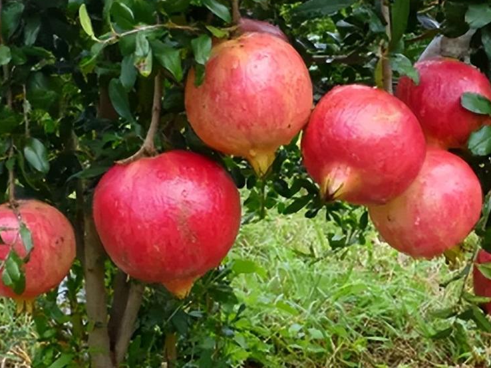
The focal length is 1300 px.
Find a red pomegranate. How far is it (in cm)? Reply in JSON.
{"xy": [167, 218], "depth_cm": 87.3}
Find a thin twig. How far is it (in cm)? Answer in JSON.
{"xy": [387, 23], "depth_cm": 93.4}
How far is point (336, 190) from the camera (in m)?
0.85
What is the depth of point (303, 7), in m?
0.98
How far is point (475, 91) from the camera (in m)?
0.92
